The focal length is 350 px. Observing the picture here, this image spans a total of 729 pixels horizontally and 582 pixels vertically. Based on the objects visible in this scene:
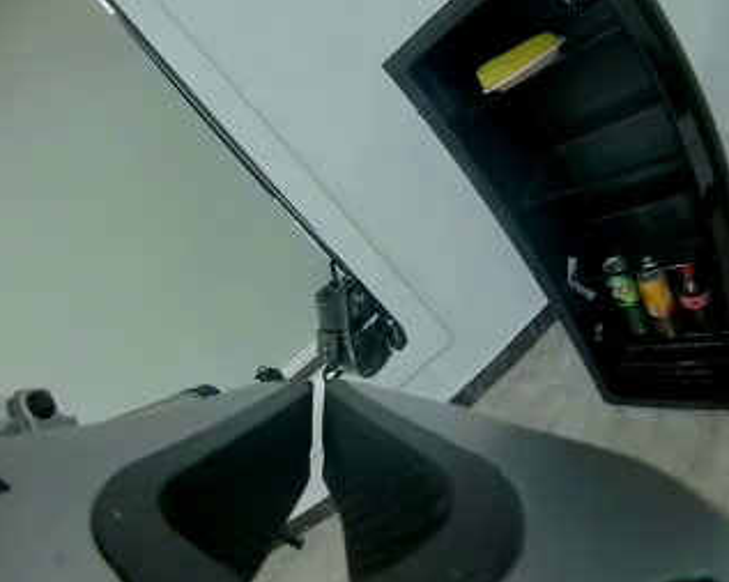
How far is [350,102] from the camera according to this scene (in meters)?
0.864

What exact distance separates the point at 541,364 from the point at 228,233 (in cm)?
119.0

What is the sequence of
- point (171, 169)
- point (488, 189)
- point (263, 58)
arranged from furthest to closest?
point (171, 169), point (263, 58), point (488, 189)

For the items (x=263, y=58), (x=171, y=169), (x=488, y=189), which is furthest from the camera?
(x=171, y=169)

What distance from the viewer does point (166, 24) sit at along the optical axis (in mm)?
709

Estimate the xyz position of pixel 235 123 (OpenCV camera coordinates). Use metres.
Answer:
(-0.358, -0.460, 0.847)

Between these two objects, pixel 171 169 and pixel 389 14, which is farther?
pixel 171 169

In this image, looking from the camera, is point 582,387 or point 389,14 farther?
point 582,387

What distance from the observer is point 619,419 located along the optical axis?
0.883m

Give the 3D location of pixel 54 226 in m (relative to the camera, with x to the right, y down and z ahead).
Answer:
(-1.112, -0.181, 0.958)

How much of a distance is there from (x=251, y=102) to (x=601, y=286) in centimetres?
103.0

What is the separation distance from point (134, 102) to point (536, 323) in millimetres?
1634

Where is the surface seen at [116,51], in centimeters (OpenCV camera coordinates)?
(-85.8, -79.3, 83.2)

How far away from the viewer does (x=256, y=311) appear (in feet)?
4.034

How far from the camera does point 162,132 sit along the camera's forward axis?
0.967m

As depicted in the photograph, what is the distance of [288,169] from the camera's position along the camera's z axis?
0.915 m

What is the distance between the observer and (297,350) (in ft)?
4.288

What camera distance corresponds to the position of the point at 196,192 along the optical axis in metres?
1.059

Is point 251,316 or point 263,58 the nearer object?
point 263,58

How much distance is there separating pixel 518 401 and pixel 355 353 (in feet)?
1.976

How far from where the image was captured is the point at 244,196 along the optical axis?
43.41 inches

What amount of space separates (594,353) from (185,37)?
4.554ft

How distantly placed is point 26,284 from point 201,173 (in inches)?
32.70
